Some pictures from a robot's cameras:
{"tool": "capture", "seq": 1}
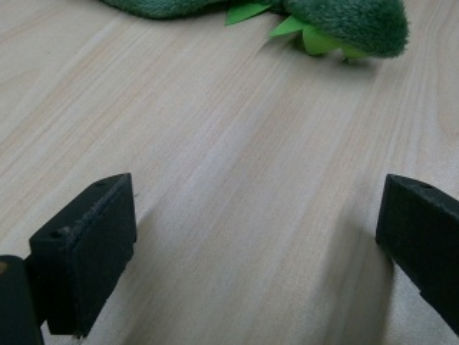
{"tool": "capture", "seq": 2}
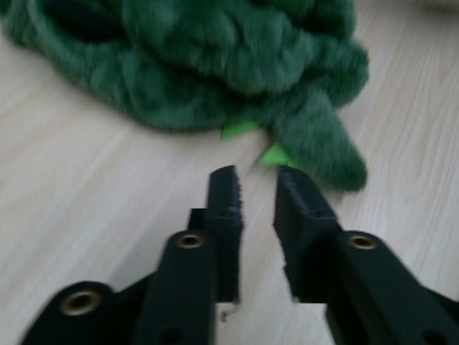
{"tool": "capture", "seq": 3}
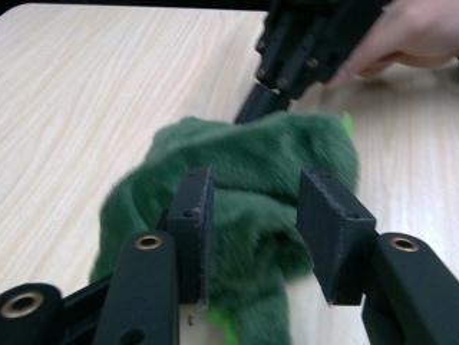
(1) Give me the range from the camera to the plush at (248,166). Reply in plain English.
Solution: Estimated at 15.4 cm.
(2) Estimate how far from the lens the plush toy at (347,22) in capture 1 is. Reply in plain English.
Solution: 12.2 cm or so.
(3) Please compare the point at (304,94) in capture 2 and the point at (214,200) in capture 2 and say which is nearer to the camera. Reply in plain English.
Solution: The closer one is the point at (214,200) in capture 2.
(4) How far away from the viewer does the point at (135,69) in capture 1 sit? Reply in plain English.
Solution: Roughly 14.0 cm.
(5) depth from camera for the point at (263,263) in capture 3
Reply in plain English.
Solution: Approximately 15.6 cm.
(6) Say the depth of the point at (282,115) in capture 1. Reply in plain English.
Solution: 12.8 cm or so.
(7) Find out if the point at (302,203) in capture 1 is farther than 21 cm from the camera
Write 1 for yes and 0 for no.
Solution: 0
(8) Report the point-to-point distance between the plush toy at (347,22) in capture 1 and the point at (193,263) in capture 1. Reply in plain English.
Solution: I'd say 10.8 cm.
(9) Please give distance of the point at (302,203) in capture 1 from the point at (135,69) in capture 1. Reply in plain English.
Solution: It comes to 9.3 cm.
